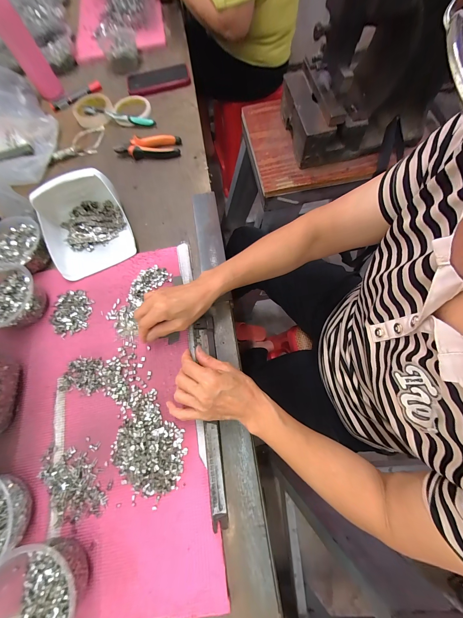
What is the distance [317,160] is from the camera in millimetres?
535

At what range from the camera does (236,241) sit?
25.63 inches

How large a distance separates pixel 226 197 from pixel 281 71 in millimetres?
564

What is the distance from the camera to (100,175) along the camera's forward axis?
1.423 feet

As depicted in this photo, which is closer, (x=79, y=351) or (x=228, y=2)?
(x=79, y=351)

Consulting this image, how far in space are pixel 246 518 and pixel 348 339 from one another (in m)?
0.304

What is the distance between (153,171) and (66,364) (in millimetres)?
439

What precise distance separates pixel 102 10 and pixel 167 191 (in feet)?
2.503

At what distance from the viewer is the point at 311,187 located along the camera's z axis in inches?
21.62

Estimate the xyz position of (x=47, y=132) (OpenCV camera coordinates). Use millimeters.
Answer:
(-444, -424, 571)

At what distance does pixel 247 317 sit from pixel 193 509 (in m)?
0.835

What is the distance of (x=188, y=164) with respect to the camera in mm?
538

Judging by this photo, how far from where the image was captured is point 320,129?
483 millimetres

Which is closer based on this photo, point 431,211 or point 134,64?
point 431,211

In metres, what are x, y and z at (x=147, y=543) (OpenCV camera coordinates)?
(-0.110, 0.307, 0.311)

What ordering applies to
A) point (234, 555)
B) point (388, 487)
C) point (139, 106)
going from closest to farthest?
point (388, 487), point (234, 555), point (139, 106)

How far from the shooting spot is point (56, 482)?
0.339 meters

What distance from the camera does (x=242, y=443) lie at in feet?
1.152

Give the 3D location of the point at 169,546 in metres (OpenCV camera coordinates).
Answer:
(-0.081, 0.309, 0.308)

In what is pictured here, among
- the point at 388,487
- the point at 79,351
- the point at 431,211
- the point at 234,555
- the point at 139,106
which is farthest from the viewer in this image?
the point at 139,106

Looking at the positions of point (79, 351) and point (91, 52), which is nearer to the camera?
point (79, 351)

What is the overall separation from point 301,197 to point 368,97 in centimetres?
21.0

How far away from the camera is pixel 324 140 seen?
49.6cm
